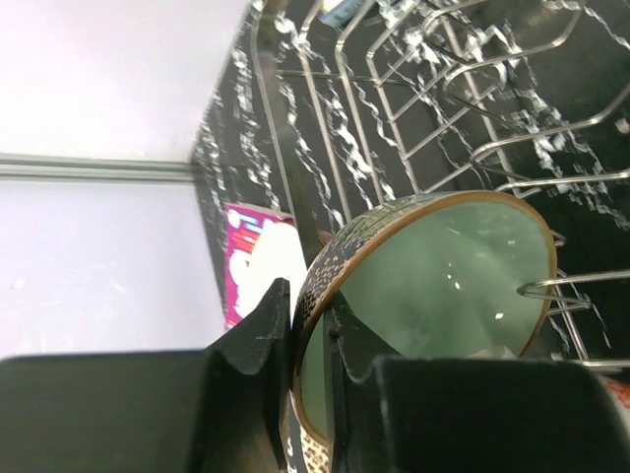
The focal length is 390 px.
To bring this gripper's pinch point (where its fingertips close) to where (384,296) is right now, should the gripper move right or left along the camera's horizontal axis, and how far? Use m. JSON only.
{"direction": "right", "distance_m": 0.034}

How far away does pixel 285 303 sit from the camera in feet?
0.39

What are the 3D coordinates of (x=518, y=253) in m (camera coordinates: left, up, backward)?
(-0.090, -0.006, -0.170)

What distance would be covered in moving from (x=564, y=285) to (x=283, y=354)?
17.8cm

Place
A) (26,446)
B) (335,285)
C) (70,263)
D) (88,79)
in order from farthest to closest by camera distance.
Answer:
(70,263) → (88,79) → (335,285) → (26,446)

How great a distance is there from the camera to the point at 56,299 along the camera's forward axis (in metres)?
0.54

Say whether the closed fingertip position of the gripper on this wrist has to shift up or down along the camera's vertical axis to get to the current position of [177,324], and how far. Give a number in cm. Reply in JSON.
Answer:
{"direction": "down", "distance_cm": 11.5}

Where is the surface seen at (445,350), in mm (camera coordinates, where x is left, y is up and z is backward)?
(-61, -52, -181)

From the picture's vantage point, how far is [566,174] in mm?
204

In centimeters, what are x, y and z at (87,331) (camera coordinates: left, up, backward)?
(32.8, -13.1, -54.4)

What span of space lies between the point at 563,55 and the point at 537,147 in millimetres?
48

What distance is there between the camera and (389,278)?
0.18 meters

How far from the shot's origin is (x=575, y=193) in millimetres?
201

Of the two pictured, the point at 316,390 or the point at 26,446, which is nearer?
the point at 26,446

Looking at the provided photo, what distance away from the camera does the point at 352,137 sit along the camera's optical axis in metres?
0.35

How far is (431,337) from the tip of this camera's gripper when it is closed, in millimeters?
72

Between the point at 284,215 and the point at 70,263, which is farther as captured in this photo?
the point at 70,263

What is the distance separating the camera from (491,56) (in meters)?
0.23

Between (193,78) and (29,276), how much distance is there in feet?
1.22

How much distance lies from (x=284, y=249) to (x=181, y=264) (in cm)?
40.7

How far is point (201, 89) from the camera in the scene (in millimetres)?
604

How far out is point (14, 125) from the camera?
1.792 ft

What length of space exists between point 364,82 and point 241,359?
12.02 inches

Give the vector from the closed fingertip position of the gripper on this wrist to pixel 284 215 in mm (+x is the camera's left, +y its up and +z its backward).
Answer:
(33, 47, -279)

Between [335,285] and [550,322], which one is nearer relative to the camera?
[335,285]

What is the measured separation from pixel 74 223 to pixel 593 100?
66.9 centimetres

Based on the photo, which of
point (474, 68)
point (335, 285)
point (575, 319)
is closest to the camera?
point (335, 285)
